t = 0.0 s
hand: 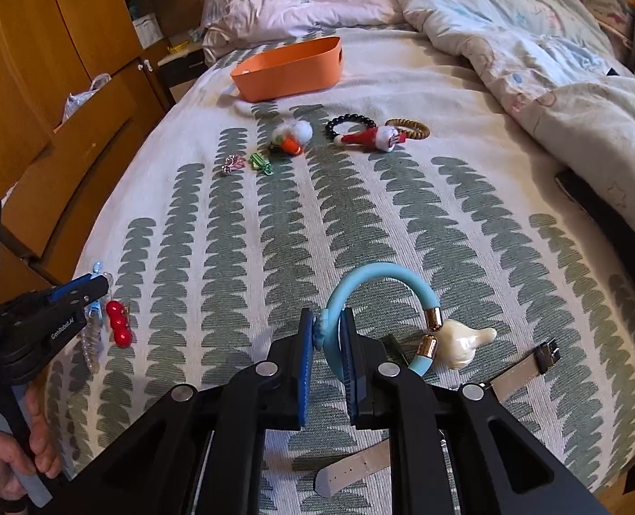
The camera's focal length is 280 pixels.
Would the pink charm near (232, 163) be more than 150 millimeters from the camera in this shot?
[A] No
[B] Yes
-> B
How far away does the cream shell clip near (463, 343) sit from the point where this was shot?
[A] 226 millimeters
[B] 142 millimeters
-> B
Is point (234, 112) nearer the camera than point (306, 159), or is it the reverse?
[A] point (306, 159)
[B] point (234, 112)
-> A
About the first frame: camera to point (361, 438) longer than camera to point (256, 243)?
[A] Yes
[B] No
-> B
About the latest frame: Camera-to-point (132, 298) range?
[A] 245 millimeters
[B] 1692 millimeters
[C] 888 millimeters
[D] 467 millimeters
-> A
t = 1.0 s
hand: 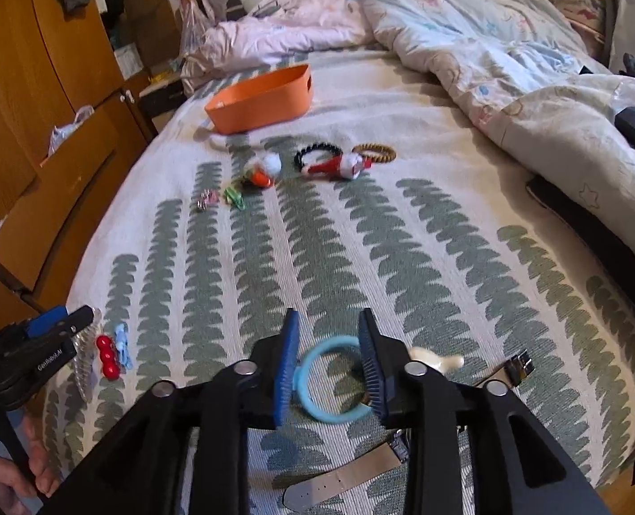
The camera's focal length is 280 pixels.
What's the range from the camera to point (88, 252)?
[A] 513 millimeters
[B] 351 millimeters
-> B
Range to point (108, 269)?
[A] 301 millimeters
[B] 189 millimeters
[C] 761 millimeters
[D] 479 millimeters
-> A
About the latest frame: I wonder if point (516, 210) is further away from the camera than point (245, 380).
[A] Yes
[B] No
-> A
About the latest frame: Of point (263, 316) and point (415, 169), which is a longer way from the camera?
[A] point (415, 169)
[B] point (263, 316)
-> A
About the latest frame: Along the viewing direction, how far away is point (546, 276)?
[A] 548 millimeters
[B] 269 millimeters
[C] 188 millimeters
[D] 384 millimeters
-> C
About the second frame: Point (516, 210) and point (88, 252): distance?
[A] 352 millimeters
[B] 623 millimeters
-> B
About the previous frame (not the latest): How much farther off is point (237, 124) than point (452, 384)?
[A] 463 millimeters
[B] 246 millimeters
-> B
